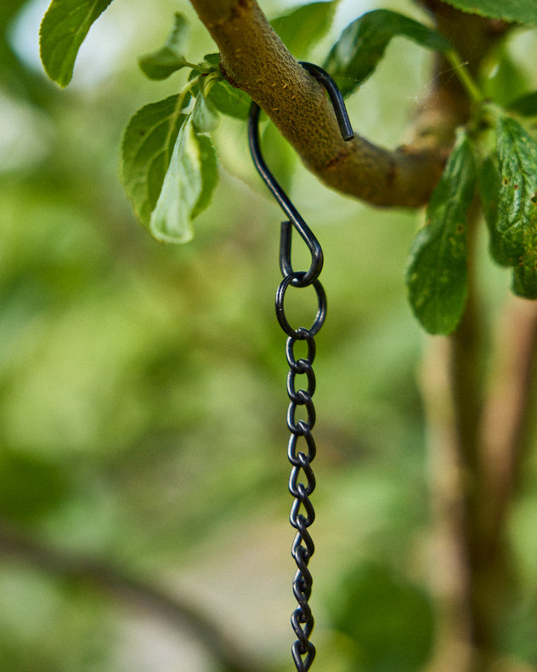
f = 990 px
**Question:** Could you estimate how far the green leaf at pixel (443, 247) is from the camera?
[a] 6 cm
[b] 10 cm
[c] 17 cm
[d] 29 cm
**Answer:** d

**Question:** Can the hand, opened 6 cm, get around the black s-hook at pixel (282, 194)?
[a] No
[b] Yes
**Answer:** b

**Question:** Need to know how long the green leaf at pixel (443, 247) is before moving on.
[a] 12 cm
[b] 6 cm
**Answer:** b

